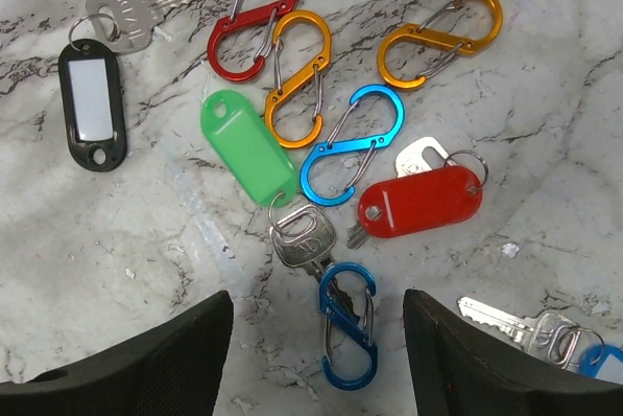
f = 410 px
Starting a slow upward pan at the bottom of the picture, which would a viewer see before the other: the black-framed tag at (x=89, y=71) or the red tag at (x=441, y=197)?
the red tag

After rotating the photo 90 degrees counterclockwise, is the bare silver key at (x=138, y=13) higher or lower than the red tag at (x=441, y=197)?
lower

If the picture were reflected across its vertical centre line, is the black-framed tag at (x=89, y=71) then to the left or right of the red tag at (x=441, y=197)?
right

If the bare silver key at (x=138, y=13) were slid straight up to the top edge of the photo, would it still be in the right half?
no

